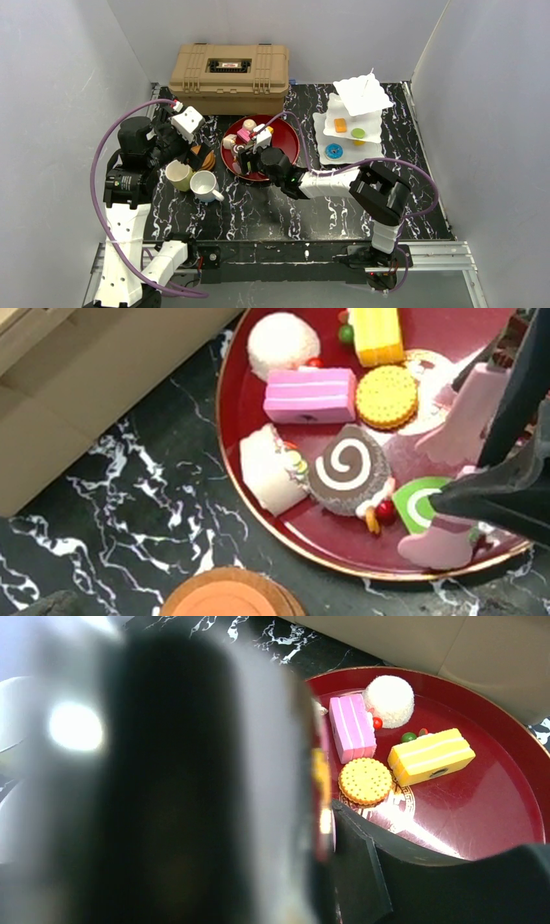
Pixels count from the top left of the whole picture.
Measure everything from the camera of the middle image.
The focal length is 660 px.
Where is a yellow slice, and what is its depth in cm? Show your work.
Location: (377, 317)
Endpoints: (347, 324), (399, 317)
Span in the image = √((399 - 347)² + (324 - 317)²) = 52 px
True span ≈ 3.8 cm
Depth = focal length · true span / span in the image = 660 · 3.8 / 52 = 48.2 cm
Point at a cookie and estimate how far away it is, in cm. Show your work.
Location: (388, 396)
Endpoints: (356, 398), (416, 398)
Span in the image = 416 - 356 = 60 px
True span ≈ 4.5 cm
Depth = focal length · true span / span in the image = 660 · 4.5 / 60 = 49.5 cm
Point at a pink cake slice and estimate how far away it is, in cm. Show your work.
Location: (310, 396)
Endpoints: (265, 396), (353, 396)
Span in the image = 353 - 265 = 88 px
True span ≈ 6.7 cm
Depth = focal length · true span / span in the image = 660 · 6.7 / 88 = 50.2 cm
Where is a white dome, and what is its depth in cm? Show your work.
Location: (281, 343)
Endpoints: (247, 356), (312, 329)
Span in the image = √((312 - 247)² + (356 - 329)²) = 70 px
True span ≈ 5.5 cm
Depth = focal length · true span / span in the image = 660 · 5.5 / 70 = 51.9 cm
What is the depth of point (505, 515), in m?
0.312
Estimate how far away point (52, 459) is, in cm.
54.3
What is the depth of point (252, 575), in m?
0.462
